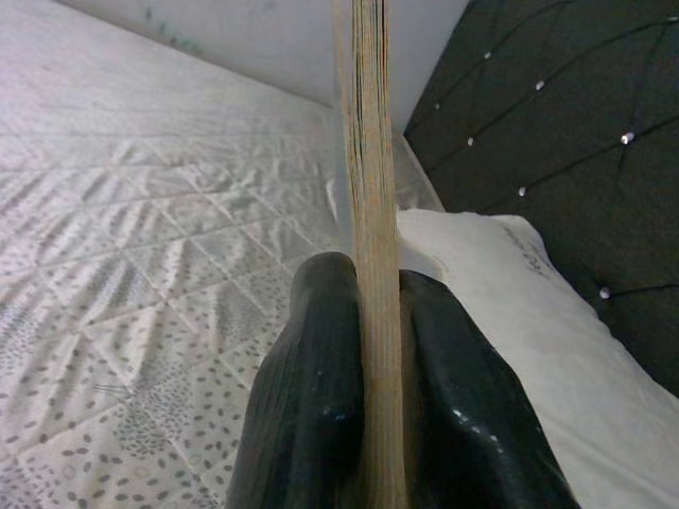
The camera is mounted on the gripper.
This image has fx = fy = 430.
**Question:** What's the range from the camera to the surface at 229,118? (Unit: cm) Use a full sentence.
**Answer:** The depth of the surface at 229,118 is 97.9 cm.

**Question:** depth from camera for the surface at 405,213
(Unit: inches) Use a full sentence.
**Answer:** Measured from the camera, the surface at 405,213 is 28.3 in away.

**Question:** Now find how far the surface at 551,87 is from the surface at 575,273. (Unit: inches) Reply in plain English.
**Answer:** Straight-line distance, the surface at 575,273 to the surface at 551,87: 14.9 in.

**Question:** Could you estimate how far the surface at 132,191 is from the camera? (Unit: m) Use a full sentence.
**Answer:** Seen from the camera, the surface at 132,191 lies at a depth of 0.640 m.

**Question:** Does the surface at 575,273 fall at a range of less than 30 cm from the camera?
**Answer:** no

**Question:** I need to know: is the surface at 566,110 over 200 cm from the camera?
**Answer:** no

